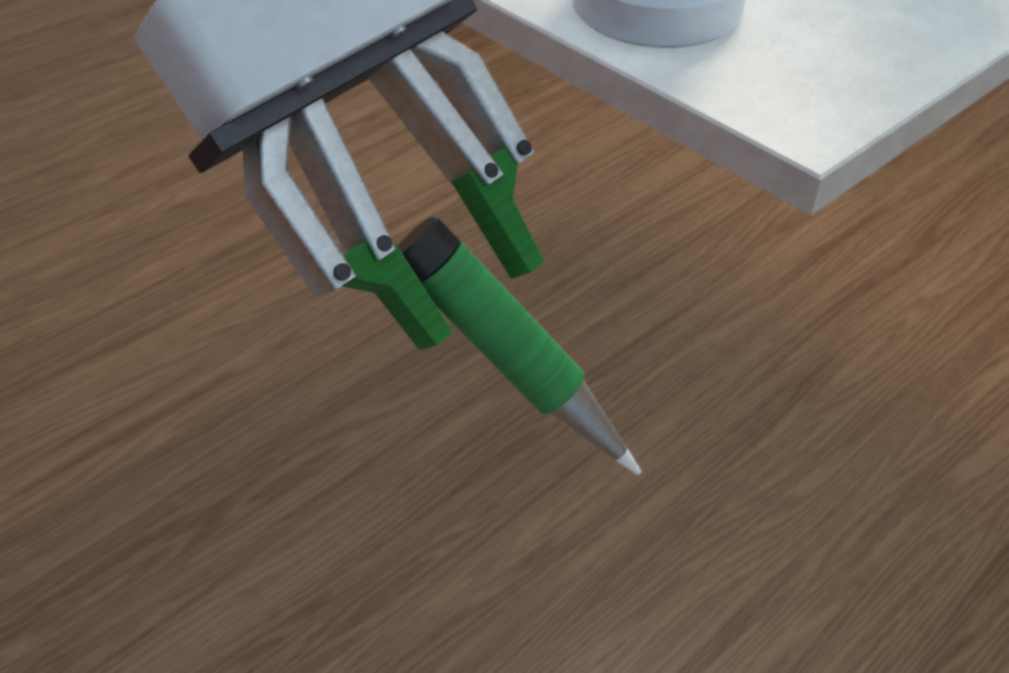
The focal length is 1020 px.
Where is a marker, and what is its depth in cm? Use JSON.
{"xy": [508, 335], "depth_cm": 29.6}
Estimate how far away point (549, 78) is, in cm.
216.5
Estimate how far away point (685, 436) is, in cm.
146.9
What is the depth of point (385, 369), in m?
1.559
